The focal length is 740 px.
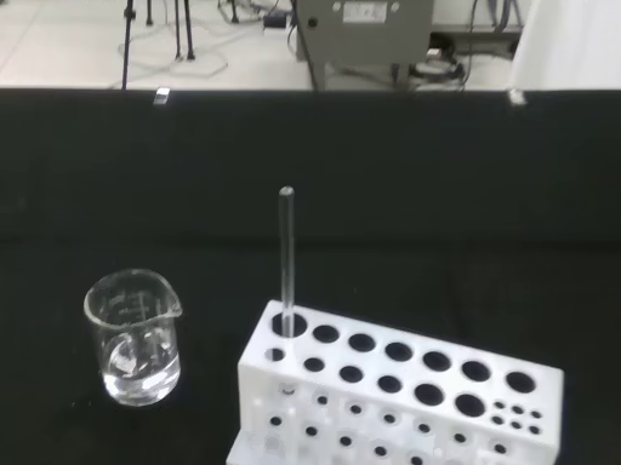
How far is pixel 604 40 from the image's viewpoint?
1.50 meters

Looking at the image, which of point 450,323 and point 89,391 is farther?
point 450,323

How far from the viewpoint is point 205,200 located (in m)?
0.84

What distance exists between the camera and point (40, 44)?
2.84 meters

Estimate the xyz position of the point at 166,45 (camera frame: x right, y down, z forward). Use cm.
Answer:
(-55.9, -73.1, 286.5)

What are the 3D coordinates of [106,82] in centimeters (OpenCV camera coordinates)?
(-72.4, -53.3, 260.9)

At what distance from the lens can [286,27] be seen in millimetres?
2980

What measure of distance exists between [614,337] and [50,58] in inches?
98.65

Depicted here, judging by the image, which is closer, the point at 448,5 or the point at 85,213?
the point at 85,213

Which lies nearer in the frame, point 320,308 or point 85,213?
point 320,308

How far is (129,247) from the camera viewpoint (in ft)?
2.55

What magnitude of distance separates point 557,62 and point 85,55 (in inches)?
70.49

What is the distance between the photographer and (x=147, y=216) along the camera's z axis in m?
0.82

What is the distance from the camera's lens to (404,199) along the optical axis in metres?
0.86

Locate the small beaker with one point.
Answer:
(135,338)

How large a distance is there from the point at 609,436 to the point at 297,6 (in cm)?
200.5

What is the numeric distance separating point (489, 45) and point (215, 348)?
7.860ft

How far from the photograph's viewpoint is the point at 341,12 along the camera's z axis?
2401 millimetres

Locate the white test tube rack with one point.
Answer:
[408, 405]
